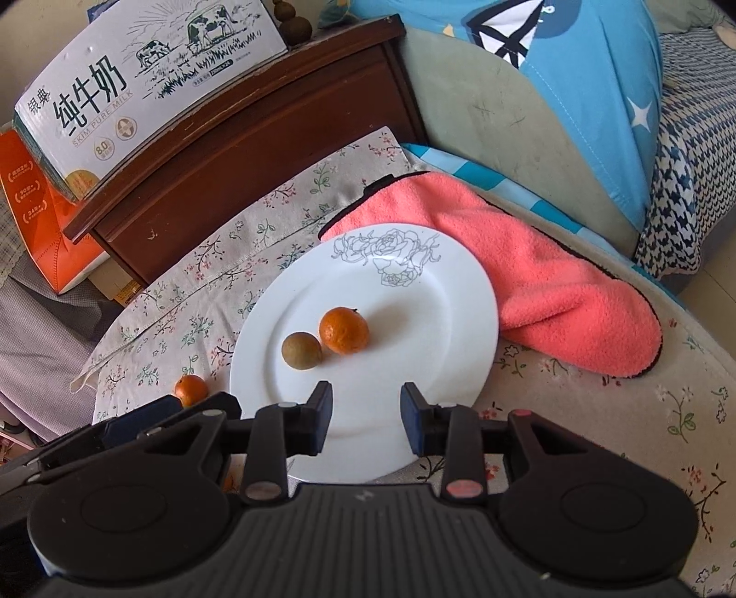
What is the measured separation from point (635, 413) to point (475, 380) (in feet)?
0.343

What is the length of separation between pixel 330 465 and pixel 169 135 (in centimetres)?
36.2

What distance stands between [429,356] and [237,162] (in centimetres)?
32.2

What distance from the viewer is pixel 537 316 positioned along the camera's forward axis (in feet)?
0.593

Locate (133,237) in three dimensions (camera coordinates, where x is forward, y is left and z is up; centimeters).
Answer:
(37.0, 30.2, 9.5)

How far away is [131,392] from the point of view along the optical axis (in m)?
0.323

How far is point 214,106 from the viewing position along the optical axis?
11.84 inches

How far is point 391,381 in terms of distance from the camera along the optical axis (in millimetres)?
210

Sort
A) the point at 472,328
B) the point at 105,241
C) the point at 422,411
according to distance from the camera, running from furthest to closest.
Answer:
the point at 105,241, the point at 472,328, the point at 422,411

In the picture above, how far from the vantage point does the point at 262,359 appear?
263mm

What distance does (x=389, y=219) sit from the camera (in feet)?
0.956

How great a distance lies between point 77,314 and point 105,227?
0.879 ft

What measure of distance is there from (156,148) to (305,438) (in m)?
0.369

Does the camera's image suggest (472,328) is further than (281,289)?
No

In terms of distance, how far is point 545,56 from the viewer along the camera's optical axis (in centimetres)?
16.5

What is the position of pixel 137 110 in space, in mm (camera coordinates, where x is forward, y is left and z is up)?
(306, 283, 250)

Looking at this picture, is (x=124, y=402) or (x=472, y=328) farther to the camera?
(x=124, y=402)

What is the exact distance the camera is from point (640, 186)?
17.8cm

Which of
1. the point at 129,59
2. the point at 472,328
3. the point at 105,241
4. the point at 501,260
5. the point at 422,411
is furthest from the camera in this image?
the point at 105,241

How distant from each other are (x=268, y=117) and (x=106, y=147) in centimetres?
22.7

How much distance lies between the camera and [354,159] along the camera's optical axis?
39.2 cm

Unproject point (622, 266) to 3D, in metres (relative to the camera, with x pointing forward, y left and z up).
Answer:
(0.199, -0.191, 0.032)

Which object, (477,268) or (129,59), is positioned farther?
(129,59)
